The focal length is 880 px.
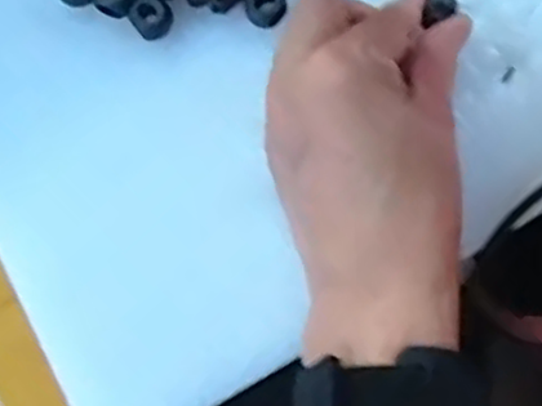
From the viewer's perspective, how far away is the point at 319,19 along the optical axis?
1.119 ft

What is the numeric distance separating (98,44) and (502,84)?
18.0 cm

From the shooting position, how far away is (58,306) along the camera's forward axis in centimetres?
37.1

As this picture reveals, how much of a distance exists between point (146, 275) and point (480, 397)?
14.6 centimetres

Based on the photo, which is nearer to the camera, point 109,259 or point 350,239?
point 350,239

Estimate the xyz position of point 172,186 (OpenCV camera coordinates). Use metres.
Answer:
(-0.042, -0.008, 0.386)

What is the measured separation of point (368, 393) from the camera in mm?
287

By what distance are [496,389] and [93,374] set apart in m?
0.159

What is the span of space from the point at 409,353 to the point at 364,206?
54mm

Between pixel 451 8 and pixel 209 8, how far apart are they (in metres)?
0.107

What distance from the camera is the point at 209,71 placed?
1.285 feet

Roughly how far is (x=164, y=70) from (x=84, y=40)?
1.48 inches

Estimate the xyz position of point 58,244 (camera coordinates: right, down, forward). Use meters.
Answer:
(-0.088, 0.017, 0.378)

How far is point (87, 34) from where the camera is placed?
15.54 inches

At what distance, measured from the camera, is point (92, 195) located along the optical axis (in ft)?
1.254

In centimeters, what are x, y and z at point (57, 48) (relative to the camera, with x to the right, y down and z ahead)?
(-9.3, -6.8, 39.3)

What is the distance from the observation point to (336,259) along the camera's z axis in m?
0.317

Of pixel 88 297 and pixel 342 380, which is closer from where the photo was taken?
pixel 342 380

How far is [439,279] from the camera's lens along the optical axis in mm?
309

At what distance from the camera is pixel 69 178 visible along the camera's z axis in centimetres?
38.3

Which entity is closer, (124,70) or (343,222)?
(343,222)
